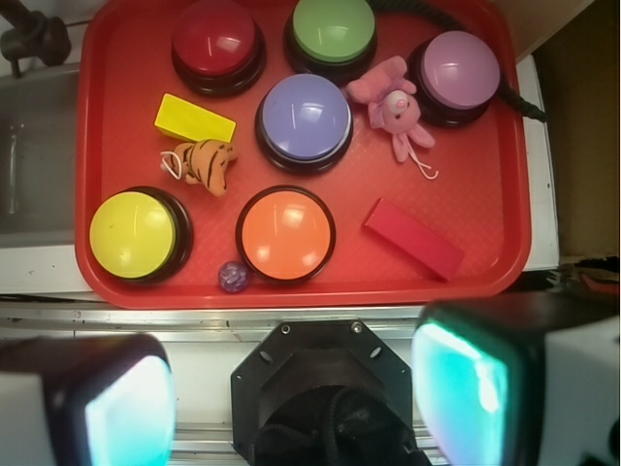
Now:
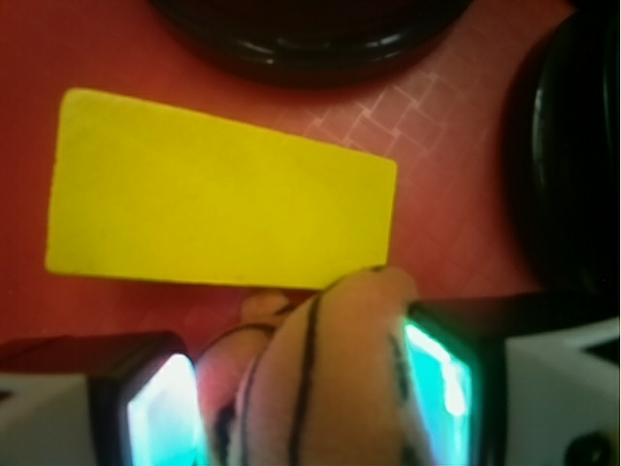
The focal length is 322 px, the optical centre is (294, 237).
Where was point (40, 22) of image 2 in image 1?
[143, 66]
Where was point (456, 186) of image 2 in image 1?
[243, 128]
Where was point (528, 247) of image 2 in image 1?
[260, 146]
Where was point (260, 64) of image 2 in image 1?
[198, 90]
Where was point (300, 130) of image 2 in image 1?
[206, 108]
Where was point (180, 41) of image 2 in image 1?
[181, 81]
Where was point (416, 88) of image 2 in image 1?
[238, 102]
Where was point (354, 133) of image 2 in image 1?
[220, 111]
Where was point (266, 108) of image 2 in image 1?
[199, 101]
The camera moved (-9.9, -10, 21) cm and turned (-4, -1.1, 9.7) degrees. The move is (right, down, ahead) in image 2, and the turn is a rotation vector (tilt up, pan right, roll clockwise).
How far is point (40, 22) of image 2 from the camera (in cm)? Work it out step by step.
In image 1: (143, 66)
Lens distortion: too large to triangulate
Depth ≈ 7.5 cm
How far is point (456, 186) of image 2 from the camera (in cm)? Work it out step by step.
In image 1: (243, 128)
Lens distortion: small
With the camera's turn undone = (243, 128) rotated by (4, 1.1, -9.7) degrees = (228, 113)
Parallax in x = 228 − 456 = -228 px
Pixels from centre = 228 − 294 = -66 px
Depth = (focal length × move right − pixels from centre × move ahead) / parallax = (322 × (-9.9) − (-66) × 21) / (-228) = (-3187.8 − (-1386)) / (-228) = -1801.8 / (-228) = 7.9 cm
